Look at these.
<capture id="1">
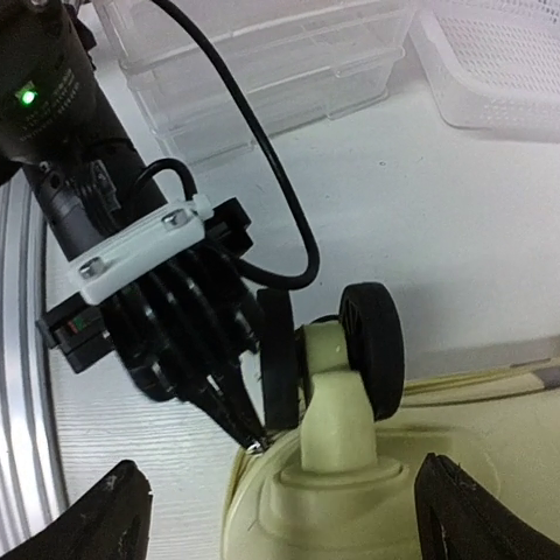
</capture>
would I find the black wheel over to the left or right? Right
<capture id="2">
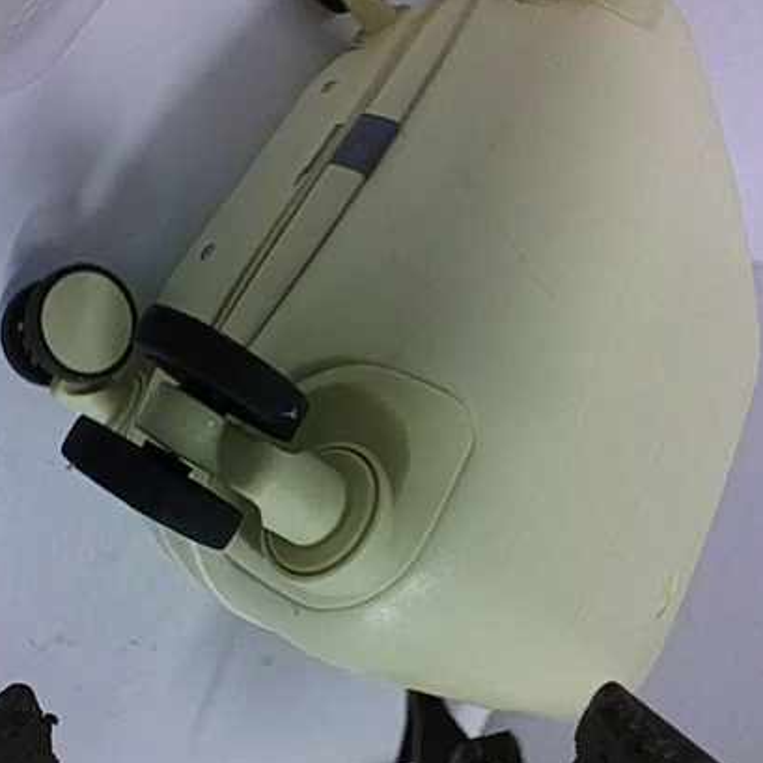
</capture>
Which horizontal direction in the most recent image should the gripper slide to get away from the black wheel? Right
